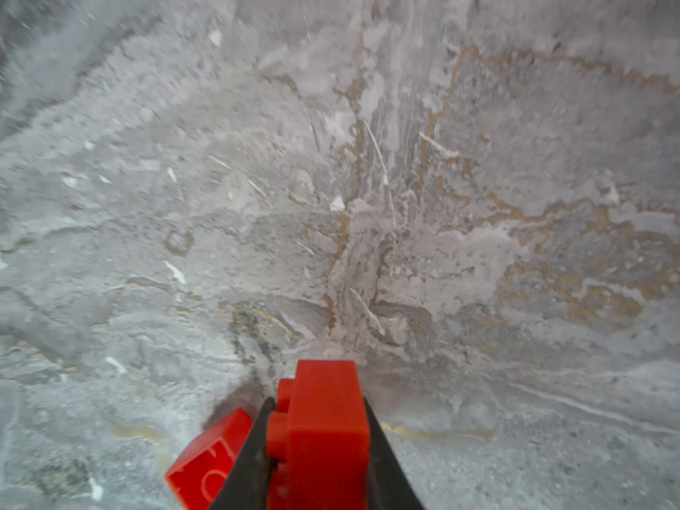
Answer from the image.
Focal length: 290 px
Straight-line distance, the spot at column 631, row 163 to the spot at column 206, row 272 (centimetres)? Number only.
17.2
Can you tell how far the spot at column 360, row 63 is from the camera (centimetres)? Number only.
11.5
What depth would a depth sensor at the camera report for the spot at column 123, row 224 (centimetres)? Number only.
12.6
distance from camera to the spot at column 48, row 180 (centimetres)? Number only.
12.7
